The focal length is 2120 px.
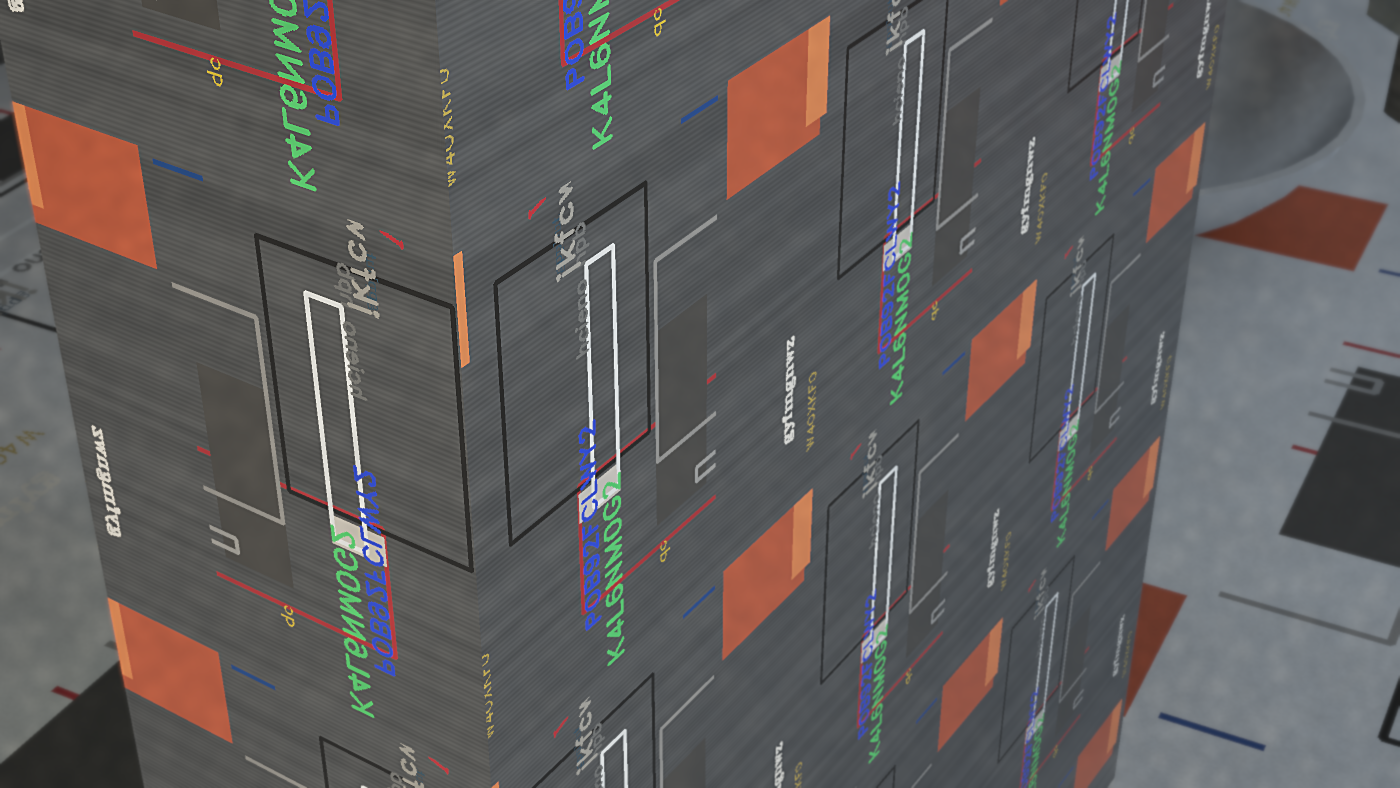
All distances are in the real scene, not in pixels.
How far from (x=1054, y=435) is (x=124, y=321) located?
0.16 m

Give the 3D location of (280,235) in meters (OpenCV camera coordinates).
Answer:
(-0.038, -0.014, 0.190)

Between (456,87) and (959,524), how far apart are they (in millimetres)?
148

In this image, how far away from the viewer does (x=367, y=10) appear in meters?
0.17

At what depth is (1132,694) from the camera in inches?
17.34

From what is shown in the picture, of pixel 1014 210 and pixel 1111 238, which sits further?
pixel 1111 238

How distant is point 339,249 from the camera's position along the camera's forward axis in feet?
0.61

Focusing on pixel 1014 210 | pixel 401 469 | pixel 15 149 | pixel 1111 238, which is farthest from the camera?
pixel 15 149

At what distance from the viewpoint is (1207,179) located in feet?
2.06

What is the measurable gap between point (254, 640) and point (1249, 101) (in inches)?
19.09

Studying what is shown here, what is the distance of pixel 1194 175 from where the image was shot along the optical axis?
343 mm

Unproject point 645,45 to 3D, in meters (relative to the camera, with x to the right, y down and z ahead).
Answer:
(-0.005, -0.032, 0.193)

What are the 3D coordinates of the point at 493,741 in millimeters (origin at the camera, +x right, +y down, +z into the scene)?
(-20, 34, 209)

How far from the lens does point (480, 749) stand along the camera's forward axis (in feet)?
0.69

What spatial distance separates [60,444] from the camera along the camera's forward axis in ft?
1.70

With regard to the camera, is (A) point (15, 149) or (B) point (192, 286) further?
(A) point (15, 149)

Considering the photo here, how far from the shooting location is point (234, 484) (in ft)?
0.69

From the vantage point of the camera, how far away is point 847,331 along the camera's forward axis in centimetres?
24.9

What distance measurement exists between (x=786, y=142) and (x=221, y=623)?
7.9 centimetres

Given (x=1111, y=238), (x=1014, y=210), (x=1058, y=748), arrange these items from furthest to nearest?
1. (x=1058, y=748)
2. (x=1111, y=238)
3. (x=1014, y=210)

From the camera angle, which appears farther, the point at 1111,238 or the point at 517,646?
the point at 1111,238

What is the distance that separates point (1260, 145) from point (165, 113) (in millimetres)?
489

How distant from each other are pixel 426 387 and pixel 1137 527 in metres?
0.22
